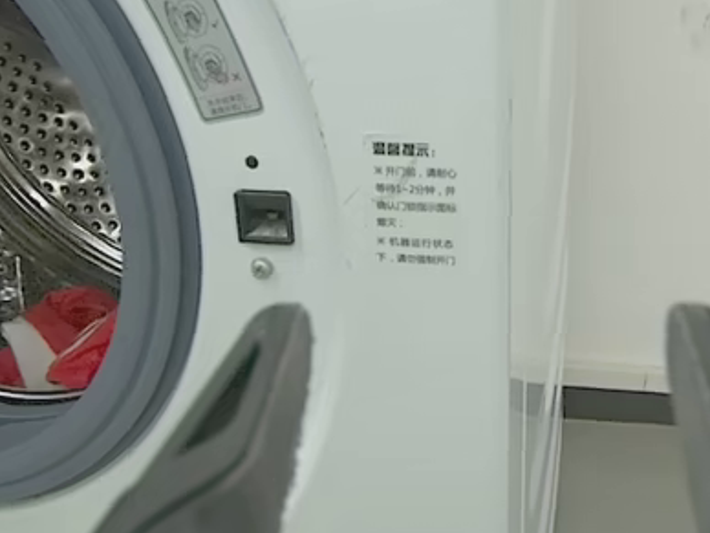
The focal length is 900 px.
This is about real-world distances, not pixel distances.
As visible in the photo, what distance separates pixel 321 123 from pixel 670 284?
0.702 meters

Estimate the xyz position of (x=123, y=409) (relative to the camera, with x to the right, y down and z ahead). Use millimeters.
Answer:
(-104, 65, 425)

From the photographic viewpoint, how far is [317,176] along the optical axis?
34.9cm

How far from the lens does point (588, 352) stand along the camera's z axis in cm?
98.6

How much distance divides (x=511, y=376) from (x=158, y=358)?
0.158 m

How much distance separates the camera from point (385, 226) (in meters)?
0.330

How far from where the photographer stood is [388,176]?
0.322 m

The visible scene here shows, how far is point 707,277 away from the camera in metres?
0.913

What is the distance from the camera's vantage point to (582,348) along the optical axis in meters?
0.989

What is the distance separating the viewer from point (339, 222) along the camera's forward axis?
0.336 m

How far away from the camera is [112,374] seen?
0.416 m

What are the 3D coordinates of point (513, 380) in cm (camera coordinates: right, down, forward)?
(6.3, 4.6, 35.9)

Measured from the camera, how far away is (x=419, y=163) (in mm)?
316

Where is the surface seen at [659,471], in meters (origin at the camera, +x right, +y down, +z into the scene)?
(0.324, 0.219, 0.930)
